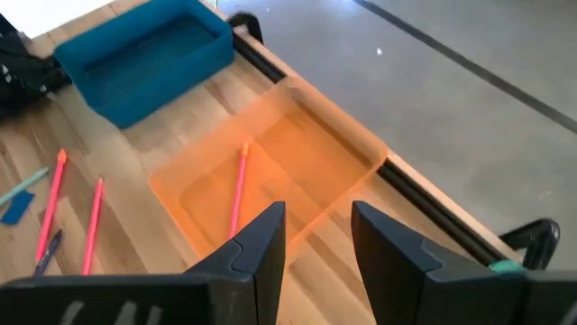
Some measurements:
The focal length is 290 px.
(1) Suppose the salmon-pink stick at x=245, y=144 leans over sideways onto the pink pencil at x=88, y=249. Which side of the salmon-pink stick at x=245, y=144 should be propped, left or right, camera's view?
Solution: left
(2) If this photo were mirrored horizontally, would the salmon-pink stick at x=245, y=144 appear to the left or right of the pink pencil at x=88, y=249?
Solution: left
